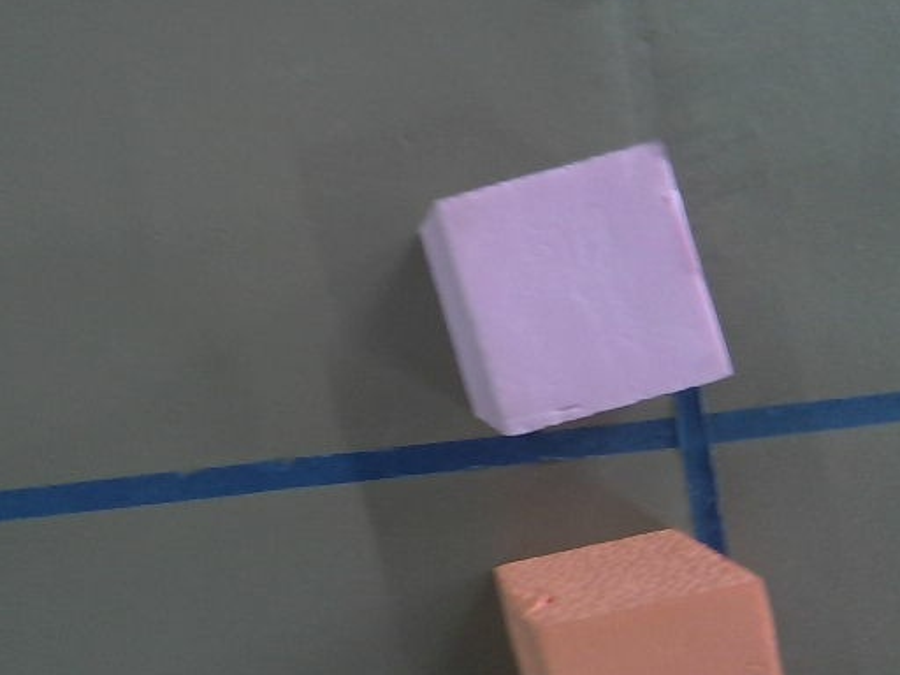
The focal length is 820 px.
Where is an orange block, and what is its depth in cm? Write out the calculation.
Location: (640, 626)
Edges: (517, 665), (771, 617)
Apparent size = sqrt((771 - 517)**2 + (665 - 617)**2) = 258 px
Real size ~ 6.8 cm
Distance from the camera = focal length * real size / apparent size = 820 * 6.8 / 258 = 21.6 cm
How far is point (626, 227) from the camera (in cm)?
20.5
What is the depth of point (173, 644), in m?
0.259
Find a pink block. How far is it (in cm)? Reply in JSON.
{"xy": [573, 308], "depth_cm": 20.5}
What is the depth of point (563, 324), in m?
0.205
